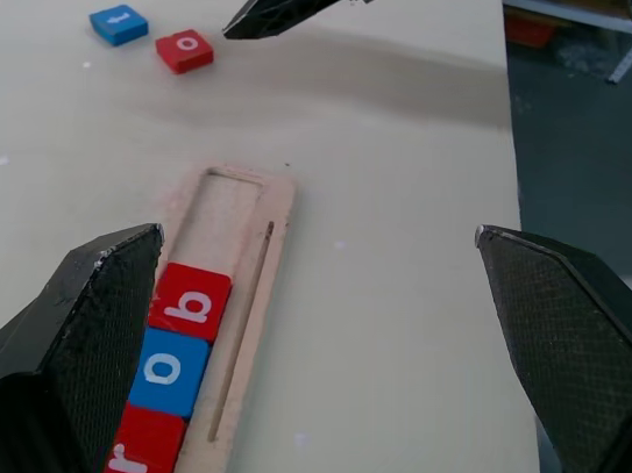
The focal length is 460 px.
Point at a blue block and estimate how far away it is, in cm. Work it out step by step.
Position in the image: (167, 384)
Edge pixels: (159, 410), (179, 335)
Size in pixels = sqrt((179 - 159)**2 + (410 - 335)**2) = 78 px
Actual size ~ 3.0 cm
Distance = focal length * actual size / size in pixels = 460 * 3.0 / 78 = 17.7 cm
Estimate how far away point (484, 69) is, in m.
0.34
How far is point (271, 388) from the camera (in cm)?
19.0
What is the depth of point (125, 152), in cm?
25.5
